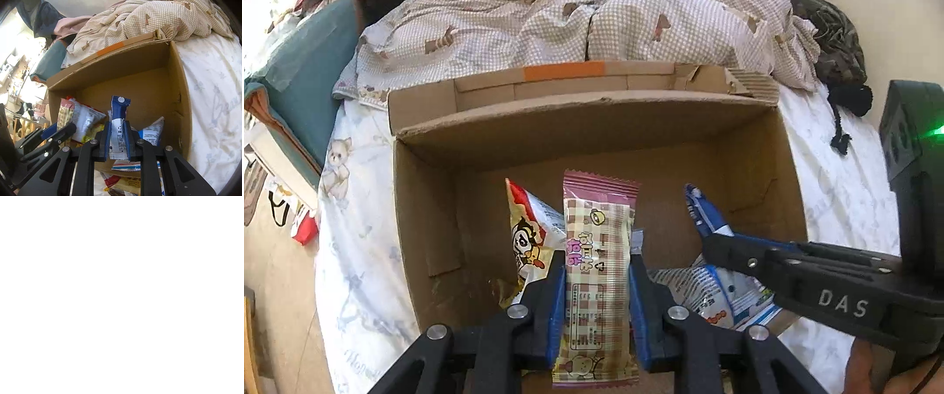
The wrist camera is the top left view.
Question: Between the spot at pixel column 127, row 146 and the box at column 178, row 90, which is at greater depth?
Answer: The box at column 178, row 90 is more distant.

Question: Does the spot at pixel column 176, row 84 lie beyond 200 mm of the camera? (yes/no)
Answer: no

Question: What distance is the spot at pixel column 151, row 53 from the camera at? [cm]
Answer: It's about 11.4 cm away.

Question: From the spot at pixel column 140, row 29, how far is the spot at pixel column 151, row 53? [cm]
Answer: roughly 23.0 cm

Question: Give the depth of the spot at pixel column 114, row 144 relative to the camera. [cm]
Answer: Somewhere near 11.1 cm.

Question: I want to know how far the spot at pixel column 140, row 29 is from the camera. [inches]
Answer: 9.9 in.

